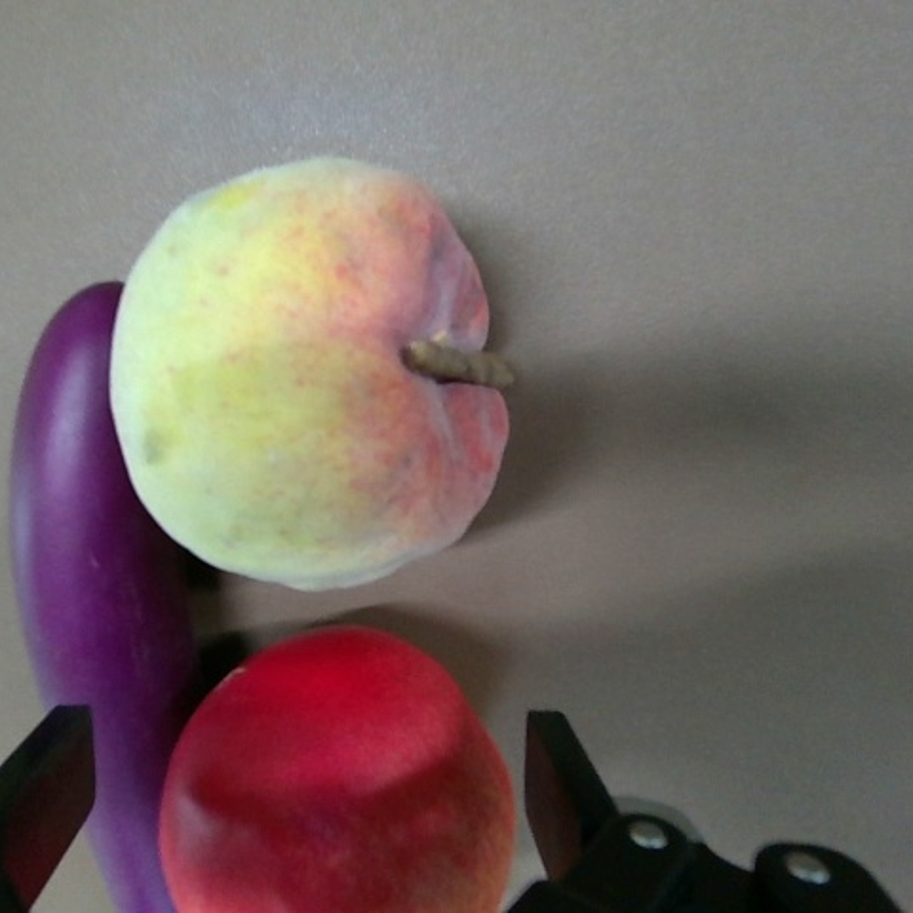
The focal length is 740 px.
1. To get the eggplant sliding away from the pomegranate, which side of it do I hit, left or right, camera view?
right
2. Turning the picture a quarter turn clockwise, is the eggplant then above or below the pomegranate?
above
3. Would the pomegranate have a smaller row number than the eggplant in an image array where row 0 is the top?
no
